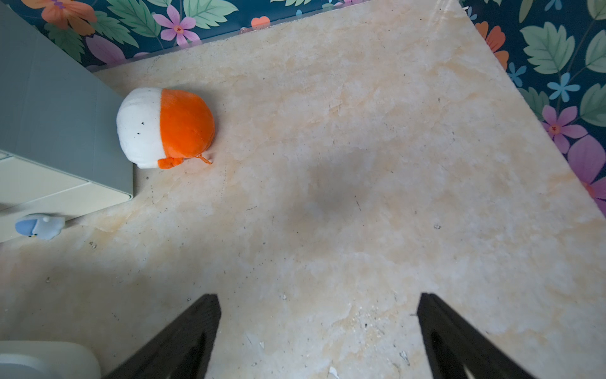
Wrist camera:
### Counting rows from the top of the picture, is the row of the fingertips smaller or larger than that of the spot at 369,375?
Smaller.

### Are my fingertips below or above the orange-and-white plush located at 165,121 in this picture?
Below.

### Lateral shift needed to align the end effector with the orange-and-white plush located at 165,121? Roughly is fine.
15 centimeters to the left.

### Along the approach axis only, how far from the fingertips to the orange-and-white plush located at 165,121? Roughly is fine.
17 centimeters.

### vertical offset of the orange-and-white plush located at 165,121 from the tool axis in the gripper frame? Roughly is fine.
4 centimeters up.

